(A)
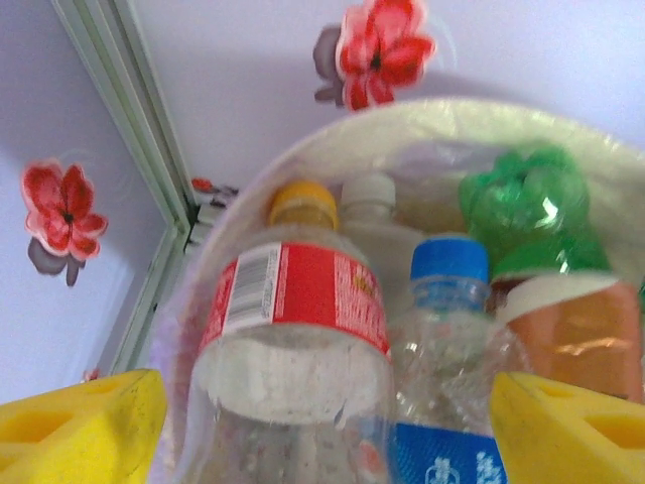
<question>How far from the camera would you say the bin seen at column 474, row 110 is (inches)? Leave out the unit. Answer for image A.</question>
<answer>8.0</answer>
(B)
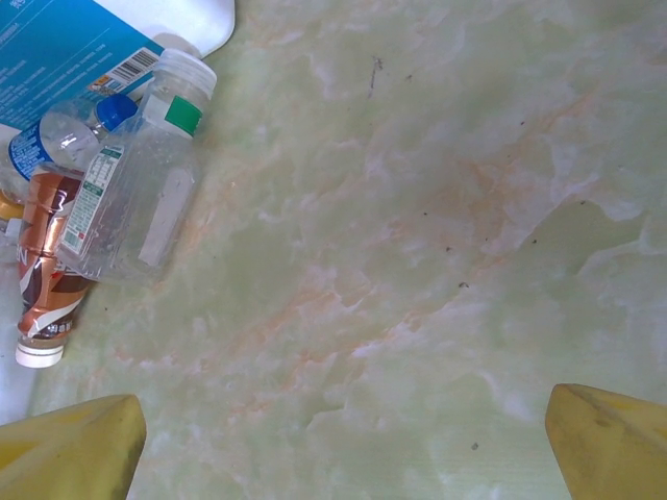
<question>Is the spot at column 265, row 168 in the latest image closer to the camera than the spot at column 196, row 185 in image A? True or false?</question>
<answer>true</answer>
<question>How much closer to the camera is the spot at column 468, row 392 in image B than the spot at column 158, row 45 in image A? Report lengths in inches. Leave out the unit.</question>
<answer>5.3</answer>
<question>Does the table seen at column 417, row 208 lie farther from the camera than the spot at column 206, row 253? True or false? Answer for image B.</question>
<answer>false</answer>
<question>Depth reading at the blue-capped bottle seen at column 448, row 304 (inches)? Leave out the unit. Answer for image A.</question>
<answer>5.7</answer>
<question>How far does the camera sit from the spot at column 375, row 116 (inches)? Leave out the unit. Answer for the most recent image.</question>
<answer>9.3</answer>
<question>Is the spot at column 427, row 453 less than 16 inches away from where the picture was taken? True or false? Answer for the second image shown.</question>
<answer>true</answer>
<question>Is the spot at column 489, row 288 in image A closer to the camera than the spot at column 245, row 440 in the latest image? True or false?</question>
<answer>true</answer>
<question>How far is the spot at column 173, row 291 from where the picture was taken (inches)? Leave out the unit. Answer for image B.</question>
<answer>11.6</answer>
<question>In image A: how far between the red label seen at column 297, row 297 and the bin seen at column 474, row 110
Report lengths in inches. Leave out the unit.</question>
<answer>5.9</answer>
